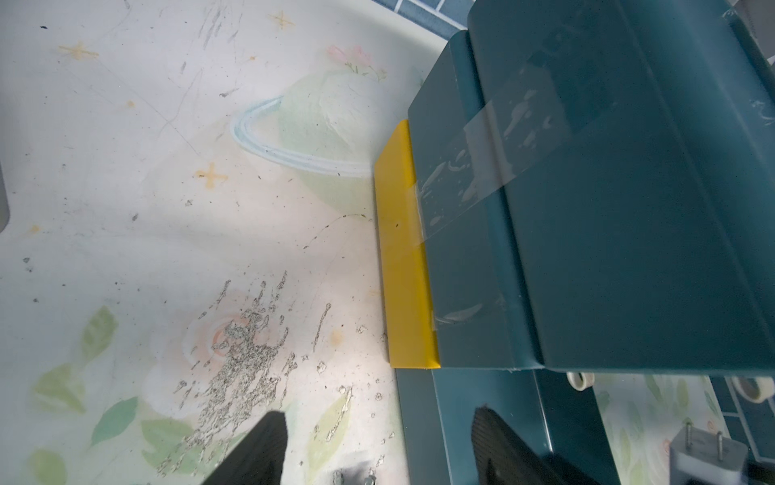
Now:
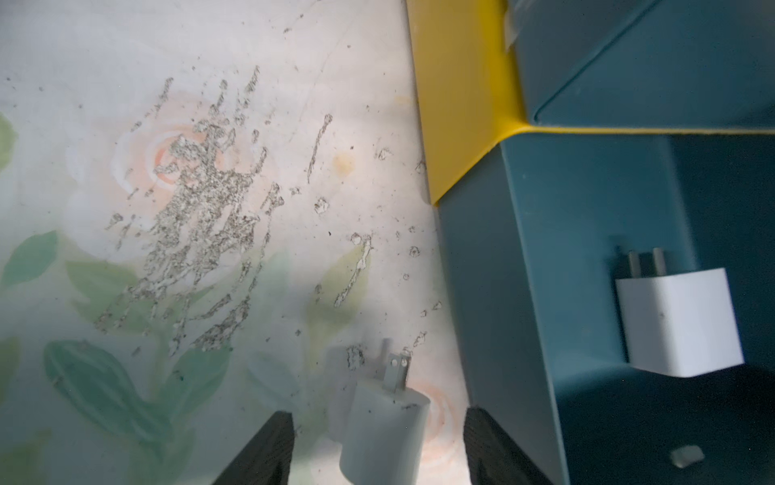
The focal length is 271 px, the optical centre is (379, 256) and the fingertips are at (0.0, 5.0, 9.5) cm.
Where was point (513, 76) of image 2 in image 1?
[434, 342]
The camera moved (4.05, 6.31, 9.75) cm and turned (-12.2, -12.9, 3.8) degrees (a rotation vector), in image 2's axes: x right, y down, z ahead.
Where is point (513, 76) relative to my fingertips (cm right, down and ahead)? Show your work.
Same point in image 1: (434, 342)
Lens distortion: small, but non-square pixels can throw off triangulation
Depth: about 8.5 cm
Right of the camera: about 4.2 cm
Down from the camera: about -5.3 cm
From the fingertips = (right, down, depth) - fingertips = (4.2, -5.3, 8.5) - (0.0, 5.0, 9.5) = (4.2, -10.3, -1.0) cm
Between the fingers? no
